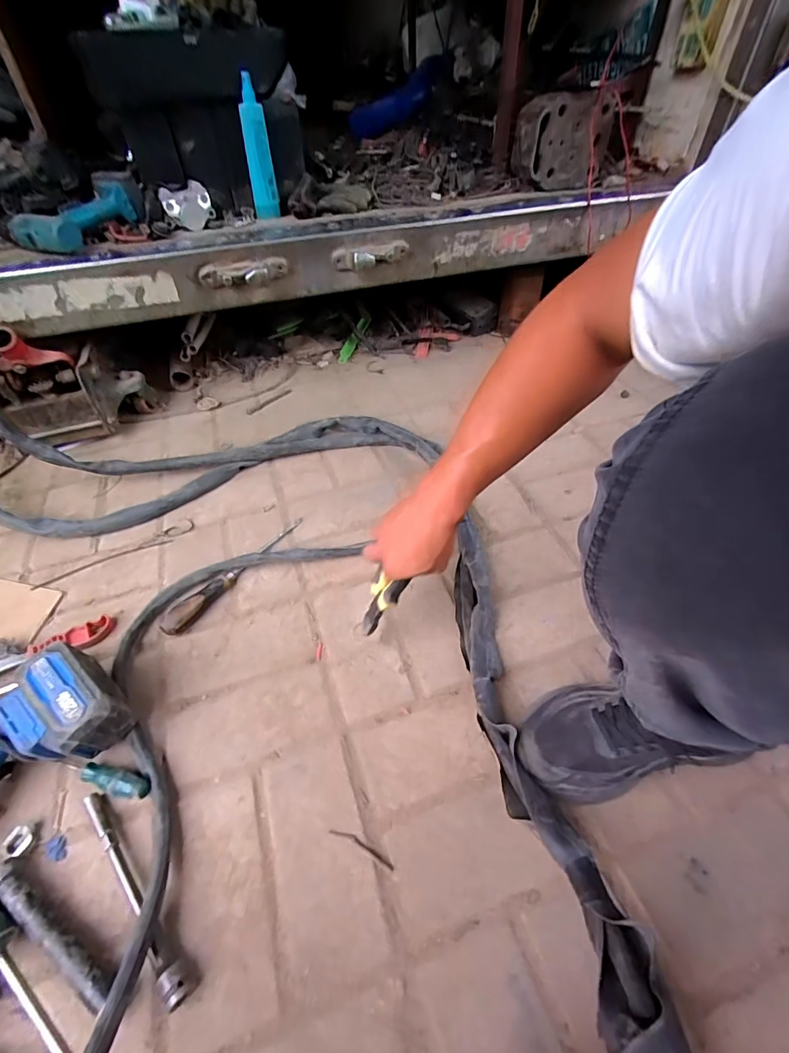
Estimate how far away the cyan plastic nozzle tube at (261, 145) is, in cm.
81.6
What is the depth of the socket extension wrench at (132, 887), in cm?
39.5
